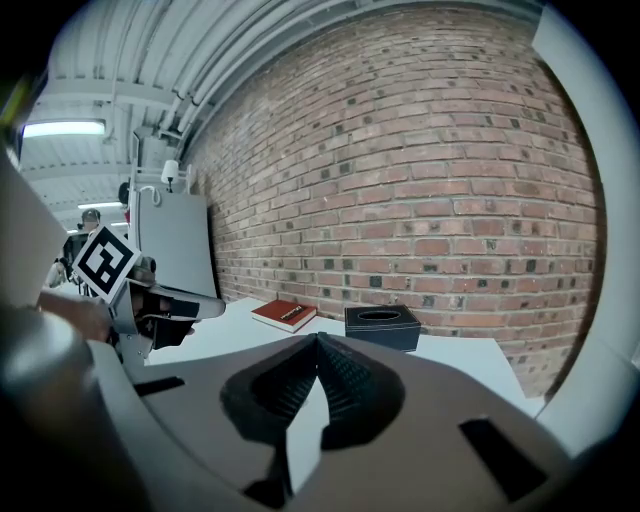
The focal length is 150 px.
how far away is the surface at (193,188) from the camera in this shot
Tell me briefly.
I'd say 125 centimetres.

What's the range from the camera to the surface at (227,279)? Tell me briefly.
It's 101 centimetres away.

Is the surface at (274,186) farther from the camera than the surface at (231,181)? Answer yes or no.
No

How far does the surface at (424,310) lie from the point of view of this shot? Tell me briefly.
42 centimetres.

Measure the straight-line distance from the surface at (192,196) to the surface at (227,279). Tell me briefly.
About 65 centimetres.

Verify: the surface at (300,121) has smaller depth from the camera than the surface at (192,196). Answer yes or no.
Yes

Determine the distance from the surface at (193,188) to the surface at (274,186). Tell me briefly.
The distance is about 135 centimetres.

